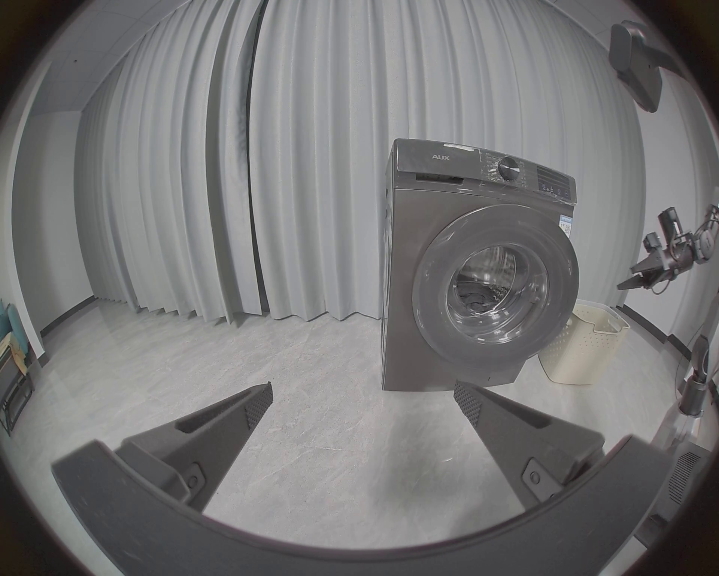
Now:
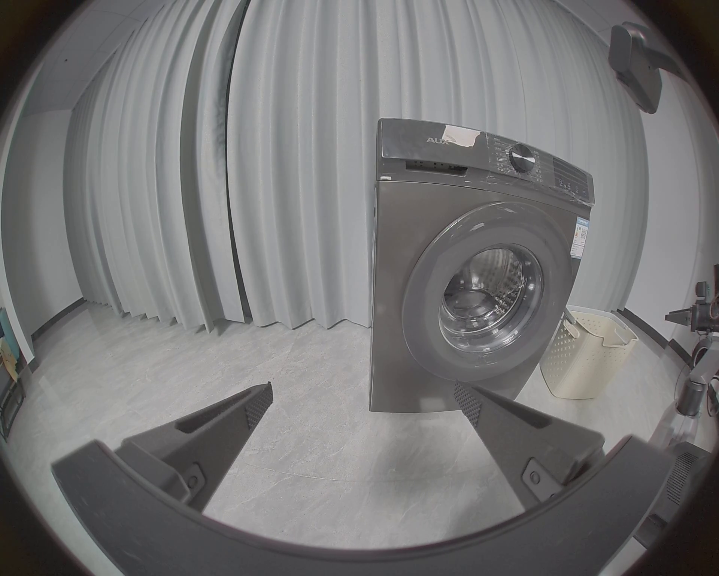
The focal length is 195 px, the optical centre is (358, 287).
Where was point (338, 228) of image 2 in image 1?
[351, 228]
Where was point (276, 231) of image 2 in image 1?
[296, 231]
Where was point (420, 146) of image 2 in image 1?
[427, 162]
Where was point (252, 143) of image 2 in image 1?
[272, 150]
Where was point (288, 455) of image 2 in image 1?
[309, 430]
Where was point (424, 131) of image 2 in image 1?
[430, 149]
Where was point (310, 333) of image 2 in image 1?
[324, 324]
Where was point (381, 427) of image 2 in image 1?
[393, 404]
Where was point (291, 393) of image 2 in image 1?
[310, 376]
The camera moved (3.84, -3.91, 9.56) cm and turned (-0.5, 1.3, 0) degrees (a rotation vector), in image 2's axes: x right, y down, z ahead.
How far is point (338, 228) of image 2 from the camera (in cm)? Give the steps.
Match in image 1: (351, 228)
Lens distortion: small
Corrected for the turn = (351, 228) rotated by (0.5, -1.3, 0) degrees = (347, 226)
Shift in x = 347 - 338 = 9 px, too small to triangulate
Depth by eye ≈ 93.1 cm
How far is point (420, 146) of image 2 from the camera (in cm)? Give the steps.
Match in image 1: (427, 162)
Lens distortion: too large to triangulate
Depth by eye ≈ 29.4 cm
